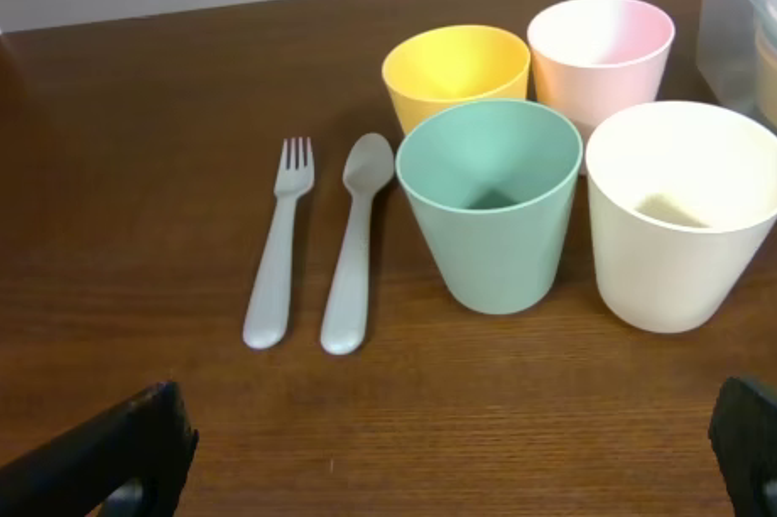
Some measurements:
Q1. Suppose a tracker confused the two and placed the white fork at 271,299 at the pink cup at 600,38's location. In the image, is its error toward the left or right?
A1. Right.

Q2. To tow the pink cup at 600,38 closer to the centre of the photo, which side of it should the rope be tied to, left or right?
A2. Left.

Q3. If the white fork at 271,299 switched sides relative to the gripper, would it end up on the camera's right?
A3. Yes.

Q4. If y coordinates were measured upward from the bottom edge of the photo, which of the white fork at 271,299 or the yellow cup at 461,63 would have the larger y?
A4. The yellow cup.

